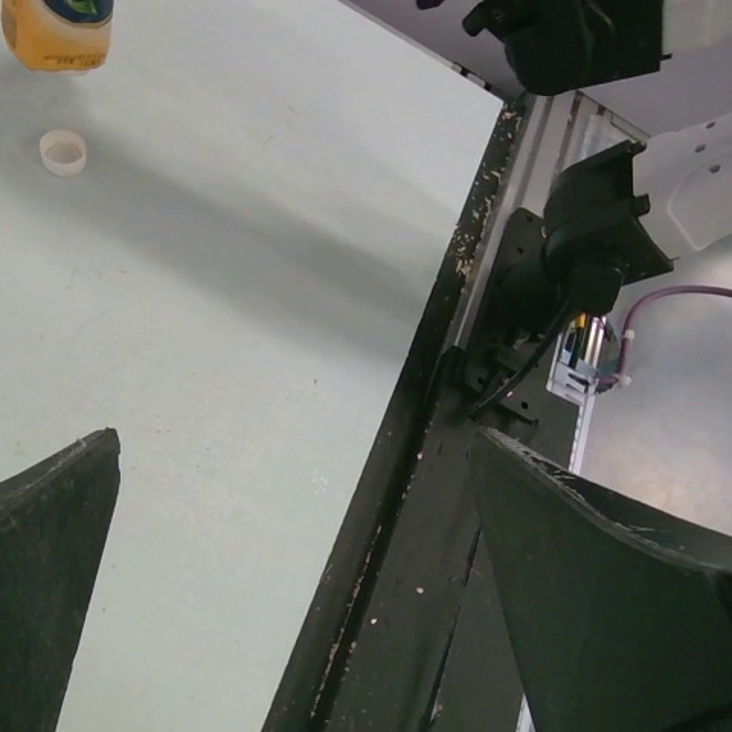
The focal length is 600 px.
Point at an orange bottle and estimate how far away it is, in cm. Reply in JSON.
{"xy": [57, 34], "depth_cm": 36.9}
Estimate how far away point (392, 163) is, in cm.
52.4
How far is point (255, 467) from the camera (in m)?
0.388
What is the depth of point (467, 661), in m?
0.378
